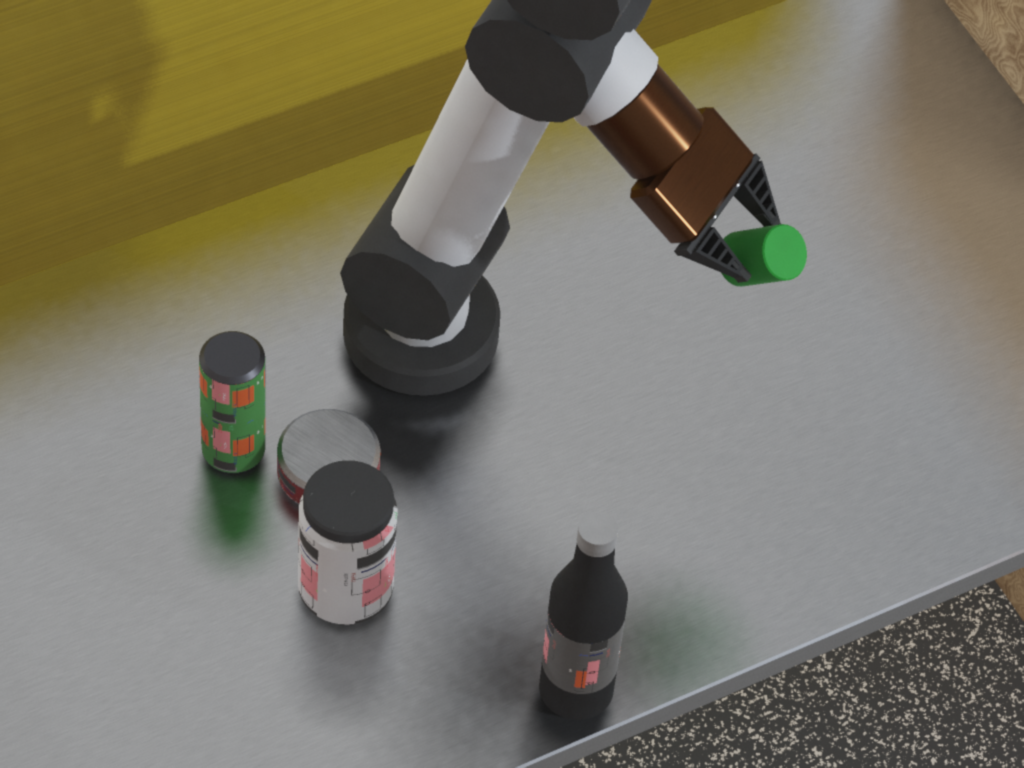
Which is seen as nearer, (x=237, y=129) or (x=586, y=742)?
(x=586, y=742)

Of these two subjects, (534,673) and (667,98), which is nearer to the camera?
(667,98)

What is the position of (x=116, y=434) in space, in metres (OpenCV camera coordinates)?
(-0.329, 0.042, 2.947)

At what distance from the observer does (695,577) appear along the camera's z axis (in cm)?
289.6

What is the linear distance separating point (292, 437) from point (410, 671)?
22.7 centimetres

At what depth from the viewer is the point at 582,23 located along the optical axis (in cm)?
253.6

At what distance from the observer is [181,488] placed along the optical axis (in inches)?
114.91

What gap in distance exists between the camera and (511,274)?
10.066ft

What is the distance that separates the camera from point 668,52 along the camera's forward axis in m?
3.23

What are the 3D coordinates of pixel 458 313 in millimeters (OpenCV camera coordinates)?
(-45, -59, 2960)

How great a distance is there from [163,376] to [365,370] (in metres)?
0.17

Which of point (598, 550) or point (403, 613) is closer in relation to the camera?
point (598, 550)

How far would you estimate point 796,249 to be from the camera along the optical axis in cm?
271.0

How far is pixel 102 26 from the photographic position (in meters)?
3.08

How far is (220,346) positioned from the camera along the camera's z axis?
2.84m

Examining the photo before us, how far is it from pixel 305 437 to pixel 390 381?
0.337 ft

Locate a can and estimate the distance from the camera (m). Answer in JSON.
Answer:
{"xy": [322, 446], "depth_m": 2.909}

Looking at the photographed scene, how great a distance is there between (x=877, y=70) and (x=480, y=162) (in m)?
0.61
